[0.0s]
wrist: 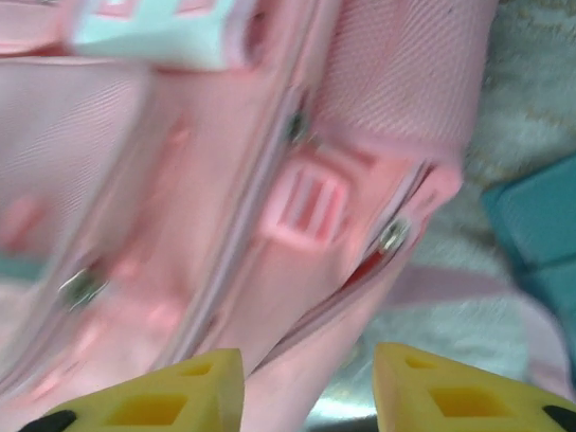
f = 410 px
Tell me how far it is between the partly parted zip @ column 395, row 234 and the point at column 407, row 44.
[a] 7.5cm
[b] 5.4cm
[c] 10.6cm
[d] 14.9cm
a
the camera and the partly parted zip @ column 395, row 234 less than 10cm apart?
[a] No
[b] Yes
a
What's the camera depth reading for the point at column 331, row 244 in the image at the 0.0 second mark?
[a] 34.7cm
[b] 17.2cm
b
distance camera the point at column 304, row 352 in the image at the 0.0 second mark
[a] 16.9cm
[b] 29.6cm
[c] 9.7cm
a
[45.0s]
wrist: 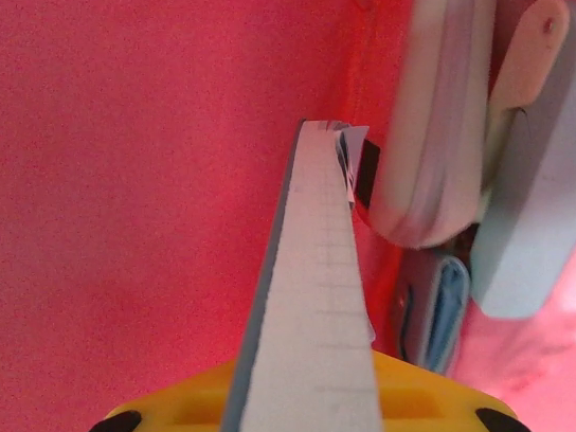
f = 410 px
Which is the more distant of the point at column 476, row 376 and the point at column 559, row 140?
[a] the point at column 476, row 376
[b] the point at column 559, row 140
a
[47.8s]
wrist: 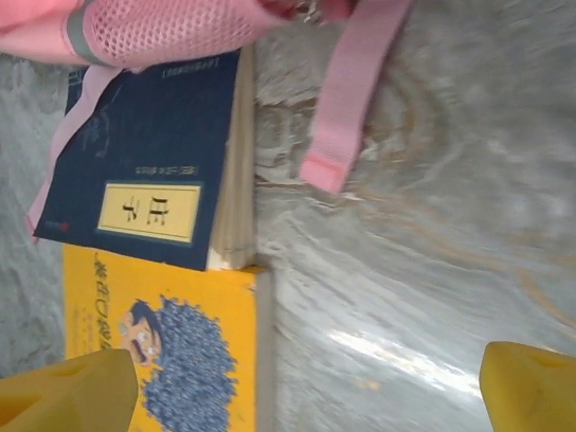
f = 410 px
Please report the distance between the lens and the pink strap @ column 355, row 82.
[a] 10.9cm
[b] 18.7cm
b
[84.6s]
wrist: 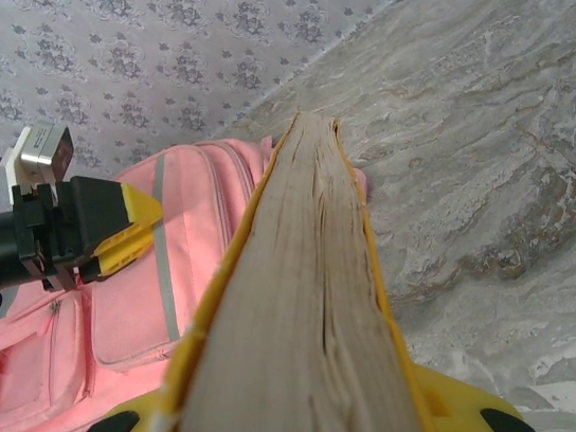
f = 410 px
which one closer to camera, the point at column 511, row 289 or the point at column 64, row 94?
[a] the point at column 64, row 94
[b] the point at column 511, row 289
b
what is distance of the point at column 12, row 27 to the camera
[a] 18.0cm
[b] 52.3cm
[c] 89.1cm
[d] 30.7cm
b
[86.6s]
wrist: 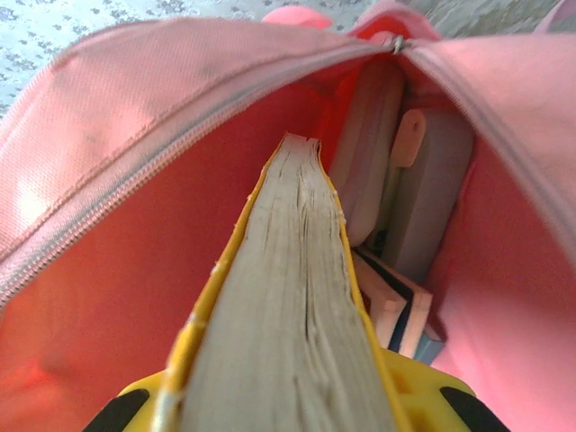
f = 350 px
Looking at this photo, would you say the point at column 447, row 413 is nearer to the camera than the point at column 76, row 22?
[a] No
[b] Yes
b
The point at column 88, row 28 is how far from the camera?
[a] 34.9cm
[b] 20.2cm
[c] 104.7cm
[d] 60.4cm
d
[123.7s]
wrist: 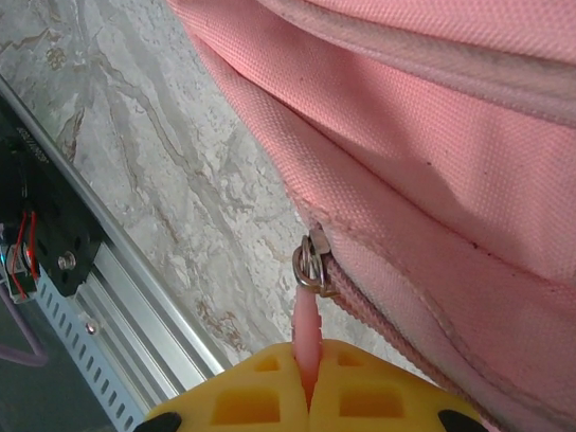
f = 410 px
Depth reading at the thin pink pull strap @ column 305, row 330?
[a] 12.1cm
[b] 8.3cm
b
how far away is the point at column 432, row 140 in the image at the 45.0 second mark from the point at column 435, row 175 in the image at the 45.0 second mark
1.6cm
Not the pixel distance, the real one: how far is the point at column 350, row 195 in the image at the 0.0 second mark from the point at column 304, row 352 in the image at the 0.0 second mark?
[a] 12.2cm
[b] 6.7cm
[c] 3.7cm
b
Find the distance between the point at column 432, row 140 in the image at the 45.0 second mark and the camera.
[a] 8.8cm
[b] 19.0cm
b
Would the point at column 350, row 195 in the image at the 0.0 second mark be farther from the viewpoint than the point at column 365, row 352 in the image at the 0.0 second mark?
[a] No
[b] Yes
a
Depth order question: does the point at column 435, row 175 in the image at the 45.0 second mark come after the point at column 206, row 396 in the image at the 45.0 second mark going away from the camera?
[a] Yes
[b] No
a
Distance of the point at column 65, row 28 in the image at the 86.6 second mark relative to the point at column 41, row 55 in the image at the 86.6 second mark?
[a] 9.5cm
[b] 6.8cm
a
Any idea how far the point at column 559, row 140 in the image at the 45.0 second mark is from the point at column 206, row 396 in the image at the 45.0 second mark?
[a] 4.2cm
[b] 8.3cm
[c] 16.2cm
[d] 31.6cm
c
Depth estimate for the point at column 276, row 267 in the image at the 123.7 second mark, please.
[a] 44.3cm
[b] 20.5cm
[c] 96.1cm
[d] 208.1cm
b
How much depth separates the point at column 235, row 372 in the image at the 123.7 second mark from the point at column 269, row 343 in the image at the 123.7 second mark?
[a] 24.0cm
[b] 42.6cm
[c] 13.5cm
c
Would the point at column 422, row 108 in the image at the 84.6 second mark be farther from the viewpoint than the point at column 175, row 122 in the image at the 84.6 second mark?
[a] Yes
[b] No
b
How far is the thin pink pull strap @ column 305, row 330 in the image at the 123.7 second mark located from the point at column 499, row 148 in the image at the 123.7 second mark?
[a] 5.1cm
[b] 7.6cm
a
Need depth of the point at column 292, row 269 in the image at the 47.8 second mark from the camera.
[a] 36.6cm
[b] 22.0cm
b
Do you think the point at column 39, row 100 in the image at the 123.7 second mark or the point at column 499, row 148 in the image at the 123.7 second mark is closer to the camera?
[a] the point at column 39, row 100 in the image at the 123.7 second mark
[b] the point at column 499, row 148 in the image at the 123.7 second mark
b
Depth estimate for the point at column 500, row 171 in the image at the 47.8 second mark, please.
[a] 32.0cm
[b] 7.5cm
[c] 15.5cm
c
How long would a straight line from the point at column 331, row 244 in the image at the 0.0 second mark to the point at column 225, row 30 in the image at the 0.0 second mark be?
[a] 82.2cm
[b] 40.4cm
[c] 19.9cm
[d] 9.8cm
d
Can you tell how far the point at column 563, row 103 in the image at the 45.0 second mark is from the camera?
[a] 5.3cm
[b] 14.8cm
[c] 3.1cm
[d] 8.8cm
b
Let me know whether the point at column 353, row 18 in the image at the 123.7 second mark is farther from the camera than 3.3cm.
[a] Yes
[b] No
a
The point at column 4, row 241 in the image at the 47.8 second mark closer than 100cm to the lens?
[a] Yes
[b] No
a
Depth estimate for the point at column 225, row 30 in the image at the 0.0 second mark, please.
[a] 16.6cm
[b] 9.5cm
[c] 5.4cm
a
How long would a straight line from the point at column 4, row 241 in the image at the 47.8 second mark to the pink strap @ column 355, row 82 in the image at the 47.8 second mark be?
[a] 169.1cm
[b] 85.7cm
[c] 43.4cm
c
